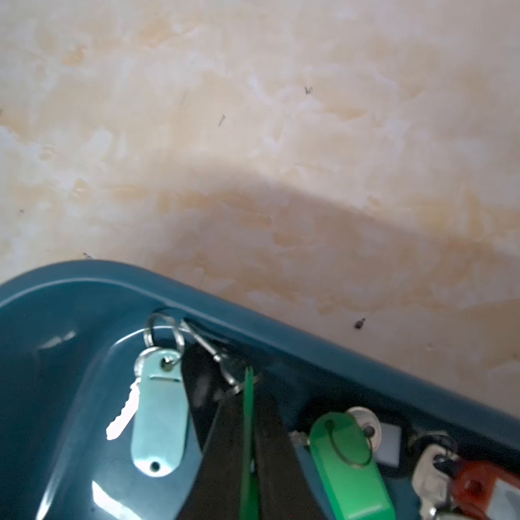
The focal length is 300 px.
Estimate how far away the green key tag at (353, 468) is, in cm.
11.2
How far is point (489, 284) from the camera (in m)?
0.13
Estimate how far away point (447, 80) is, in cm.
15.3
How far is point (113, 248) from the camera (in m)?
0.15
